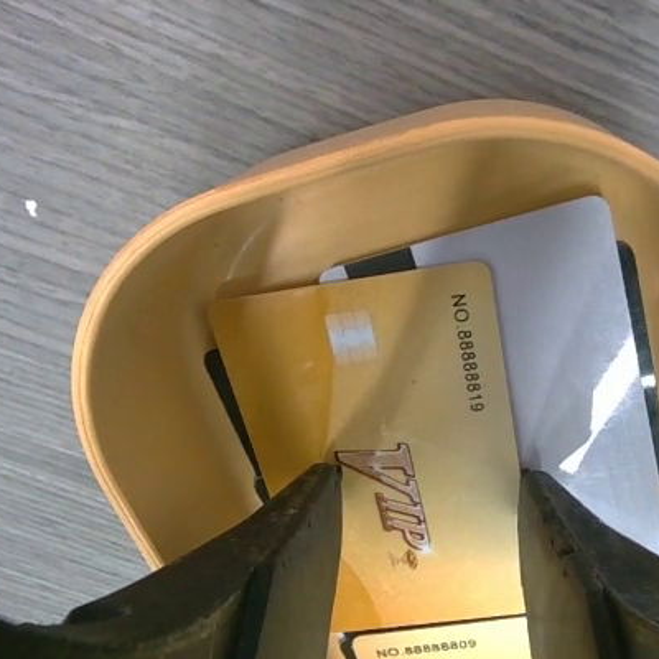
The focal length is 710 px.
### Check whether the card at [363, 358] measures more than 30 millimetres from side to side. (yes/no)
Yes.

### i need the depth for the card at [363, 358]
Give it in mm. A rough figure will do. Leave out the unit.
139

